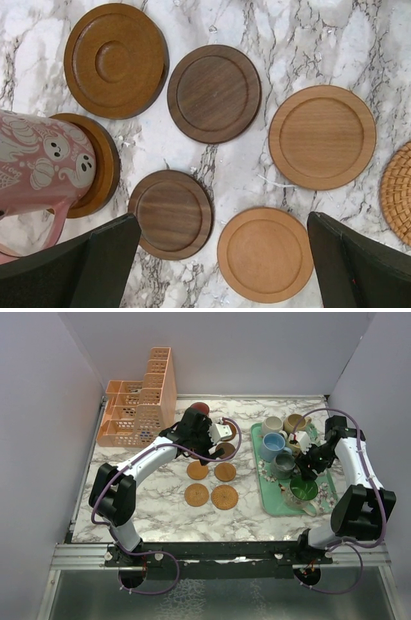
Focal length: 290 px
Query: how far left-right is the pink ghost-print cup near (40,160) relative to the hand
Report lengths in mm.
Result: 145mm left.
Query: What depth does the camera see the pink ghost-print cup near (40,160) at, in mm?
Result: 225mm.
